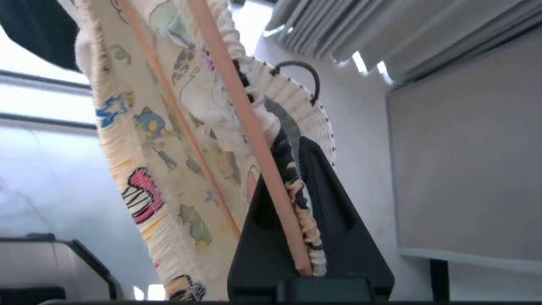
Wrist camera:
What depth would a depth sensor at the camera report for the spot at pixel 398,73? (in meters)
1.5 metres
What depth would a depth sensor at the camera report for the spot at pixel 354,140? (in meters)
1.4 metres
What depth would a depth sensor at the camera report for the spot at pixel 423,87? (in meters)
1.4 metres
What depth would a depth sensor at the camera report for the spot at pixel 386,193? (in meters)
1.4 metres
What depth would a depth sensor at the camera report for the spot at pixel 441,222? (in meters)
1.2 metres
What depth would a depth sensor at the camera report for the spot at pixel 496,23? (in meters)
1.1 metres
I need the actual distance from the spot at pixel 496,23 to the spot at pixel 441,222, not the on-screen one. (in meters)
0.9 metres
